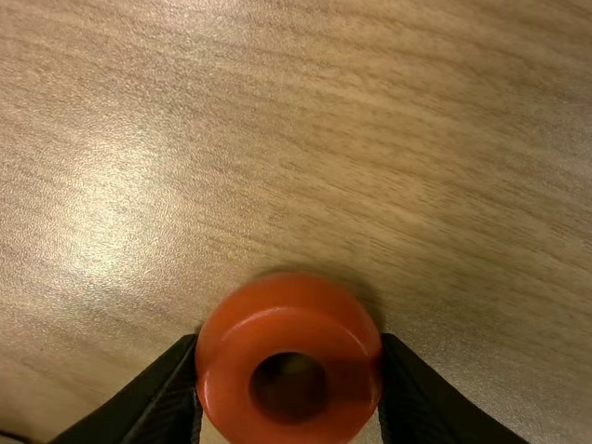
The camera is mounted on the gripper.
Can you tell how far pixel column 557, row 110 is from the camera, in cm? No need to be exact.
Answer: I'd estimate 8 cm.
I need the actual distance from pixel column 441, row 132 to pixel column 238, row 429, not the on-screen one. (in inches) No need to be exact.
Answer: Somewhere around 3 in.
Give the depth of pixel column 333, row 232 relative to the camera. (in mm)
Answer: That's 89 mm.
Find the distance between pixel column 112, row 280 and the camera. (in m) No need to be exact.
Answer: About 0.09 m.
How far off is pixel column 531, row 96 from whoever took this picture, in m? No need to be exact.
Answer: 0.08 m from the camera.
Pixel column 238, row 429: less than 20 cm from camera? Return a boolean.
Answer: true
